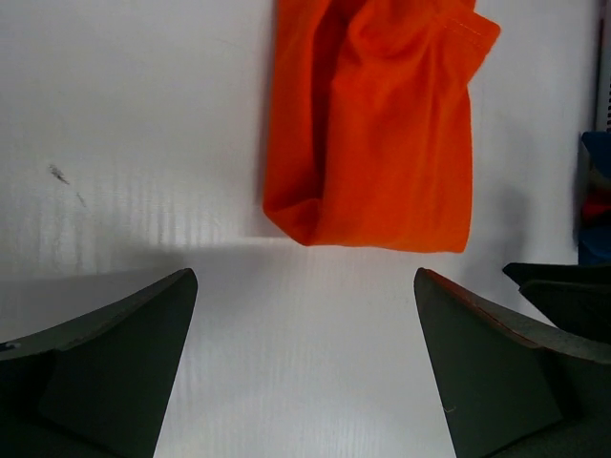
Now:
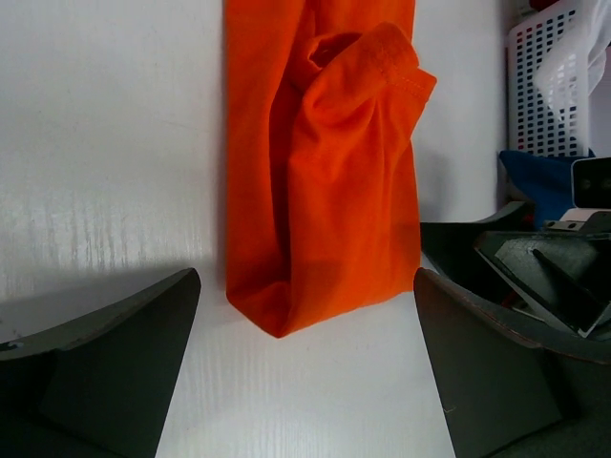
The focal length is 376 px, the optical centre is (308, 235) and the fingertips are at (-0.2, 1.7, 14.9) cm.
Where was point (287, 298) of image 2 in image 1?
[318, 212]
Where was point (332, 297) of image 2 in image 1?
[363, 219]
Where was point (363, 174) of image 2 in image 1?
[408, 110]
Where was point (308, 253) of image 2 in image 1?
[342, 171]
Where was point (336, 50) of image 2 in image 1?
out of view
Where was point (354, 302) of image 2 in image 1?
[389, 235]
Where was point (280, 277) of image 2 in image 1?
[314, 194]
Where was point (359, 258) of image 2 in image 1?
[396, 189]
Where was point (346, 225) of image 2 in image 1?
[384, 154]
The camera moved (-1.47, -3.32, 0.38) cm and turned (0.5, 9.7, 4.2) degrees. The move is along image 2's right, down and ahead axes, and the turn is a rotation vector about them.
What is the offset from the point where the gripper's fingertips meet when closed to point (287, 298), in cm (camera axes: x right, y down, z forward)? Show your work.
In image 1: (318, 212)
Lens distortion: small
With the camera's turn undone = (318, 212) rotated by (-0.5, -9.7, -4.2) degrees = (252, 217)
Shift in y = 217 − 298 = -81 px
Pixels from centre = 217 − 235 = -18 px
Depth = (focal length × move down − pixels from centre × move ahead) / shift = (376 × (-3.32) − (-18) × 0.38) / (-81) = (-1248.32 − (-6.84)) / (-81) = -1241.48 / (-81) = 15.3 cm
Right of the camera = (x − centre x) × depth / focal length = (287 − 308) × 15.3 / 376 = -0.9 cm
Down from the camera = (y − centre y) × depth / focal length = (298 − 235) × 15.3 / 376 = 2.6 cm
Offset = (right, down, depth) − fingertips = (-0.9, 2.6, 15.3) − (-0.2, 1.7, 14.9) = (-0.7, 0.9, 0.4) cm
Between the fingers? yes
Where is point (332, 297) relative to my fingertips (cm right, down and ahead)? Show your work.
In image 1: (363, 219)
Lens distortion: small
With the camera's turn undone = (363, 219) rotated by (-0.5, -9.7, -4.2) degrees = (298, 221)
Shift in y = 221 − 297 = -76 px
Pixels from centre = 221 − 235 = -14 px
Depth = (focal length × move down − pixels from centre × move ahead) / shift = (376 × (-3.32) − (-14) × 0.38) / (-76) = (-1248.32 − (-5.32)) / (-76) = -1243 / (-76) = 16.4 cm
Right of the camera = (x − centre x) × depth / focal length = (332 − 308) × 16.4 / 376 = 1.0 cm
Down from the camera = (y − centre y) × depth / focal length = (297 − 235) × 16.4 / 376 = 2.7 cm
Offset = (right, down, depth) − fingertips = (1.0, 2.7, 16.4) − (-0.2, 1.7, 14.9) = (1.2, 1.0, 1.5) cm
Between the fingers? maybe
